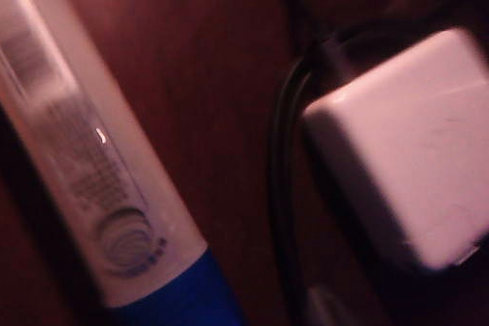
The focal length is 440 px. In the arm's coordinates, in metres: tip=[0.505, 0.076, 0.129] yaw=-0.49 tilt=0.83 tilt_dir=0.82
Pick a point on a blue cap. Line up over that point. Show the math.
Blue cap: pixel (181, 308)
Spot straight below the gripper: (123, 275)
Offset right in the image ≈ 0.017 m
Offset up in the image ≈ -0.009 m
Image right, in the arm's axes = (cos(yaw), sin(yaw)) = (cos(-0.49), sin(-0.49)) = (0.882, -0.471)
Image up, in the arm's axes = (-sin(yaw), cos(yaw)) = (0.471, 0.882)
Move = offset right * image right + offset up * image up = 0.017 * (0.882, -0.471) + (-0.009) * (0.471, 0.882) = (0.011, -0.016) m
Target = tip + move = (0.505, 0.076) + (0.011, -0.016) = (0.516, 0.060) m
Length of the move = sqrt(0.011^2 + (-0.016)^2) = 0.019 m
Lined up already (within 0.02 m)? 0.019 < 0.02, so yes
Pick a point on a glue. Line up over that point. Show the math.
Glue: pixel (76, 153)
Spot straight below the gripper: (123, 275)
Offset right in the image ≈ -0.017 m
Offset up in the image ≈ 0.036 m
Image right, in the arm's axes = (cos(yaw), sin(yaw)) = (cos(-0.49), sin(-0.49)) = (0.882, -0.471)
Image up, in the arm's axes = (-sin(yaw), cos(yaw)) = (0.471, 0.882)
Move = offset right * image right + offset up * image up = -0.017 * (0.882, -0.471) + 0.036 * (0.471, 0.882) = (0.002, 0.040) m
Target = tip + move = (0.505, 0.076) + (0.002, 0.040) = (0.507, 0.116) m
Length of the move = sqrt(0.002^2 + 0.040^2) = 0.040 m
Lined up already (within 0.02 m)? 0.040 >= 0.02, so no
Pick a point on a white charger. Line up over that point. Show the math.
White charger: pixel (402, 143)
Spot straight below the gripper: (123, 275)
Offset right in the image ≈ 0.108 m
Offset up in the image ≈ 0.048 m
Image right, in the arm's axes = (cos(yaw), sin(yaw)) = (cos(-0.49), sin(-0.49)) = (0.882, -0.471)
Image up, in the arm's axes = (-sin(yaw), cos(yaw)) = (0.471, 0.882)
Move = offset right * image right + offset up * image up = 0.108 * (0.882, -0.471) + 0.048 * (0.471, 0.882) = (0.118, -0.009) m
Target = tip + move = (0.505, 0.076) + (0.118, -0.009) = (0.623, 0.067) m
Length of the move = sqrt(0.118^2 + (-0.009)^2) = 0.118 m
Lined up already (within 0.02 m)? 0.118 >= 0.02, so no
